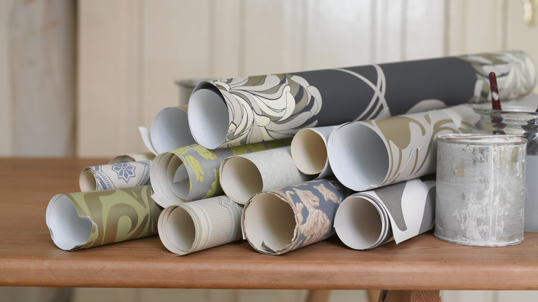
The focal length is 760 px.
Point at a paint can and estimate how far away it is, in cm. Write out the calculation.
Pixel: (480, 189)
Endpoints: (480, 245), (481, 135)
Span in the image = √((481 − 480)² + (245 − 135)²) = 110 px
True span ≈ 12.7 cm
Distance from the camera = focal length × true span ÷ span in the image = 760 × 12.7 ÷ 110 = 87.7 cm
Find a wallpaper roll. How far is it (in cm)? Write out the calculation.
Pixel: (348, 95)
Endpoints: (188, 117), (533, 67)
Span in the image = √((533 − 188)² + (117 − 67)²) = 349 px
True span ≈ 45.3 cm
Distance from the camera = focal length × true span ÷ span in the image = 760 × 45.3 ÷ 349 = 98.6 cm
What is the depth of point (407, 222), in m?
0.873
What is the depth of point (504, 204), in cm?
86.8
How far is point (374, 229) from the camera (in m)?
0.888
